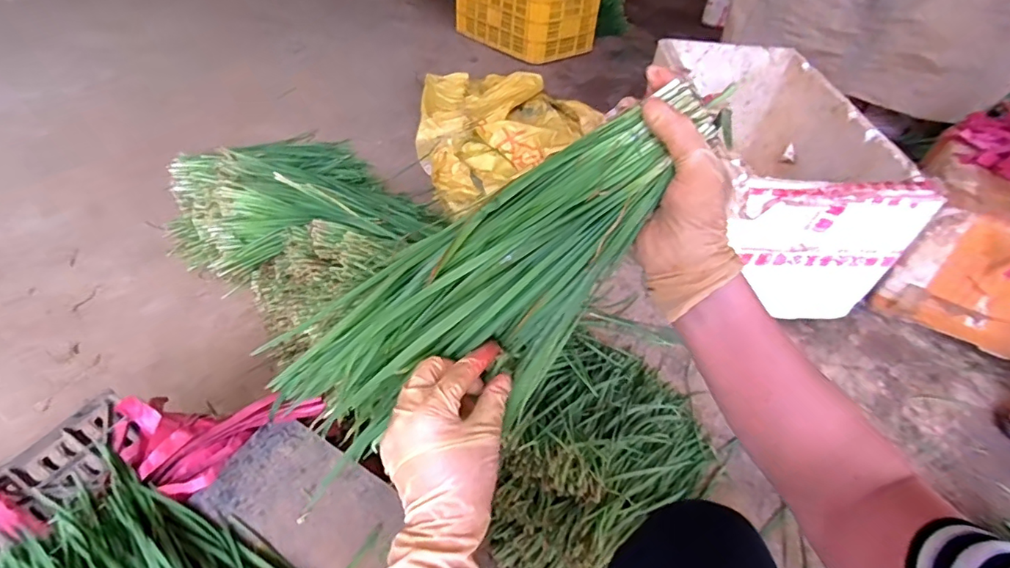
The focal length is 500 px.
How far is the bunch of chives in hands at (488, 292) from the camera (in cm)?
36.6
